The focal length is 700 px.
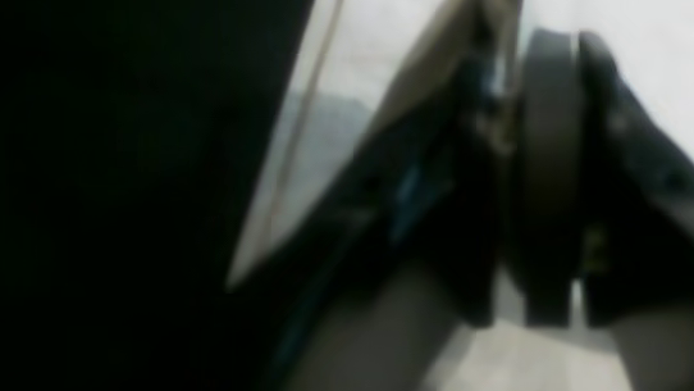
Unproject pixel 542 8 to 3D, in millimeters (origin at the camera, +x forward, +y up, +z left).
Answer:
(184, 52, -53)

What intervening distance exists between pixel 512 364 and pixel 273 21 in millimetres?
99

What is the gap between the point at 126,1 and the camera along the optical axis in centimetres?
15.7

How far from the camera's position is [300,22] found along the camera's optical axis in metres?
0.165

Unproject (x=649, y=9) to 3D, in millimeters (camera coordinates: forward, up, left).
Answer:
(193, 56, -90)

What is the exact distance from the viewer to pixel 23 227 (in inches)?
5.92

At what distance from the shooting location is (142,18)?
6.20 inches

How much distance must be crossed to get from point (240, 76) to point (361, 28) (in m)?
0.030

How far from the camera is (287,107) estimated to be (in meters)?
0.163

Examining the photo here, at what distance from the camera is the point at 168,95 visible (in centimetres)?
15.8

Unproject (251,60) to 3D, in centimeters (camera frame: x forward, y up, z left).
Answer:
(16.2, 3.0, 2.0)

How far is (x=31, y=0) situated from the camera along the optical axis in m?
0.152

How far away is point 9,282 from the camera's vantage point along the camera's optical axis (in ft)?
0.490

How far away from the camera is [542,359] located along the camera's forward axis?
0.569 ft
